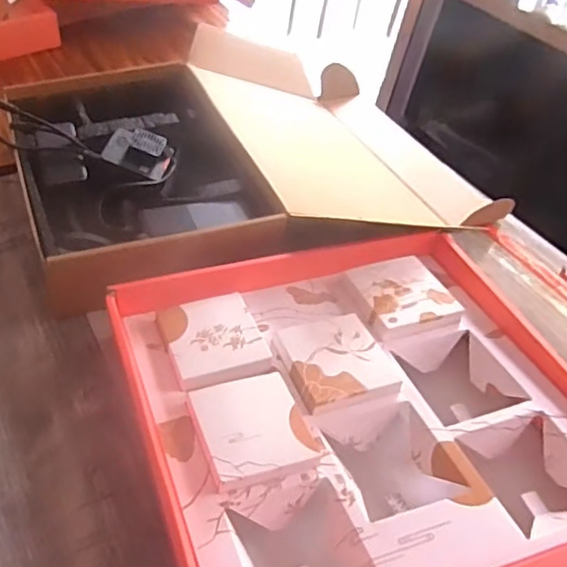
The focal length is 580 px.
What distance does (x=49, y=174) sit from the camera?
2.180ft

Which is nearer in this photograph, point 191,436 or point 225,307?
point 191,436

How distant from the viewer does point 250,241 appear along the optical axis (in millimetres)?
621

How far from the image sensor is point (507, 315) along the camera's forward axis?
60.5 centimetres

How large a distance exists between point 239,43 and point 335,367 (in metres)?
0.610

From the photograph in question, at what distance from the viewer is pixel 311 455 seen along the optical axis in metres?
0.461

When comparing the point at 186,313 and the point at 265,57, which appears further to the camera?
the point at 265,57

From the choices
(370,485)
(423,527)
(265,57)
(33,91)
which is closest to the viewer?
(423,527)

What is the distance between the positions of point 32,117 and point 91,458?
0.447 metres

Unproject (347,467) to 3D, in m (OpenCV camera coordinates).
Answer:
(0.048, 0.157, 0.507)

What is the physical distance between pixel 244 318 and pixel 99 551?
23.7cm

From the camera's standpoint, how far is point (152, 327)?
54.0cm

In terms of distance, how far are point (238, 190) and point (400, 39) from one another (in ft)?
2.783

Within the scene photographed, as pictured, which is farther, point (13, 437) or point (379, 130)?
point (379, 130)

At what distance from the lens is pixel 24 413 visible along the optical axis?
0.499 m

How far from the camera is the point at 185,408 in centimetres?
48.6

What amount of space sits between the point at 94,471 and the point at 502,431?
0.350 metres

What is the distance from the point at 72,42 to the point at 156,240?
67.7cm

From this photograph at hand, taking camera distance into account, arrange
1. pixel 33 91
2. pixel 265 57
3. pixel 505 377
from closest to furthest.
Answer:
1. pixel 505 377
2. pixel 33 91
3. pixel 265 57

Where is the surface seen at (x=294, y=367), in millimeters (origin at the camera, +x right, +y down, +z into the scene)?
(5, 75, 525)

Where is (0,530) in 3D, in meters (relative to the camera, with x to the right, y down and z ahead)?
(-0.228, 0.199, 0.425)

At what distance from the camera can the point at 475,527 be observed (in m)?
0.453

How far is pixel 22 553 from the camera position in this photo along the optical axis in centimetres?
41.7
